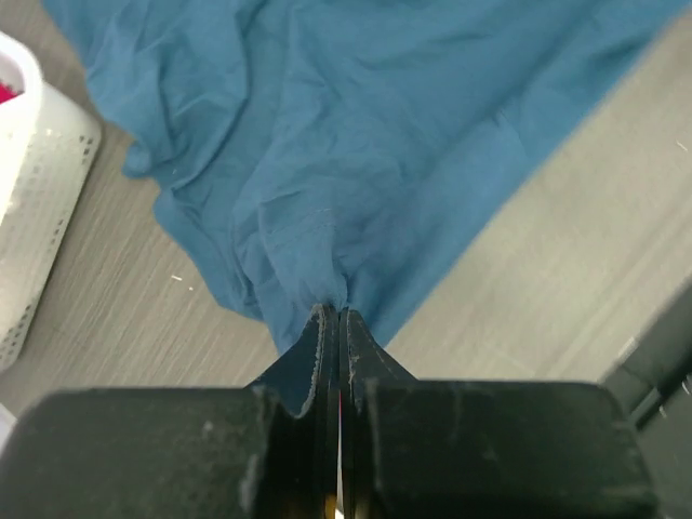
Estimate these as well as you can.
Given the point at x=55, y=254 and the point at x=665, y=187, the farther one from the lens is the point at x=55, y=254.
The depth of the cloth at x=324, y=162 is 34 centimetres.
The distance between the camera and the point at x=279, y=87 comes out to 35 centimetres.
